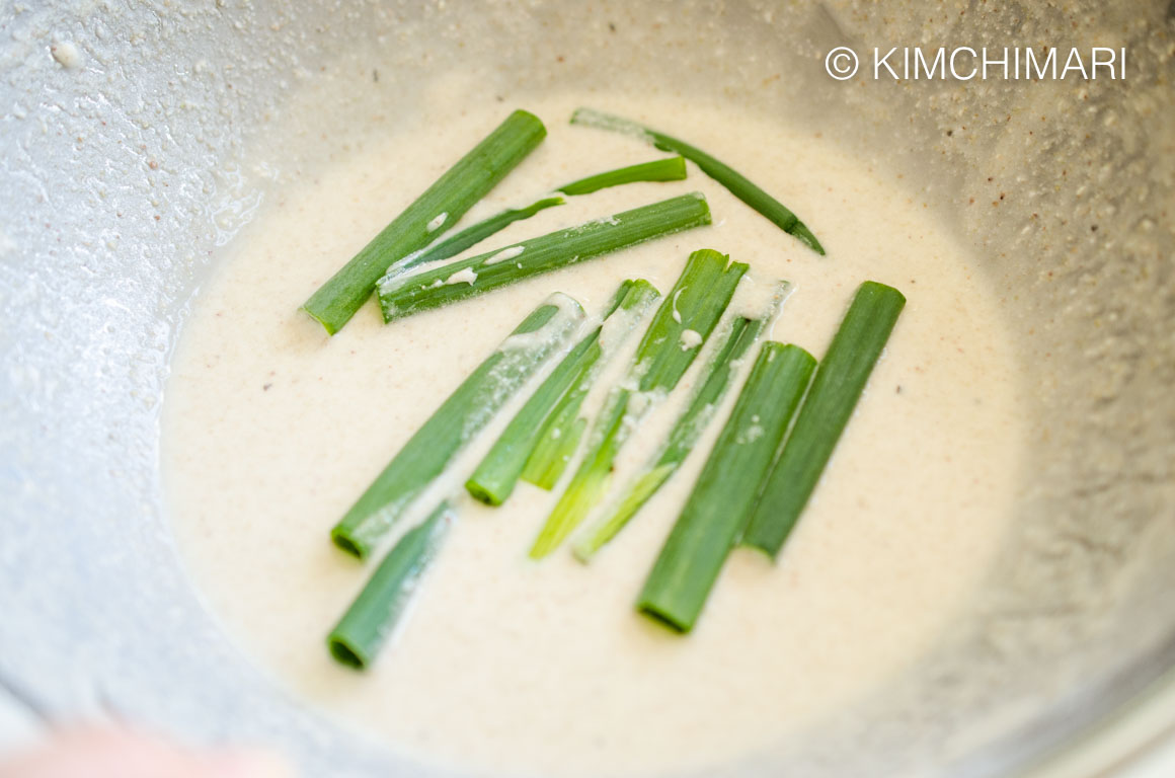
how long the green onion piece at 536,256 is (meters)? 0.053
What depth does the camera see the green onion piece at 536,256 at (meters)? 0.228
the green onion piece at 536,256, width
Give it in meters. 0.005
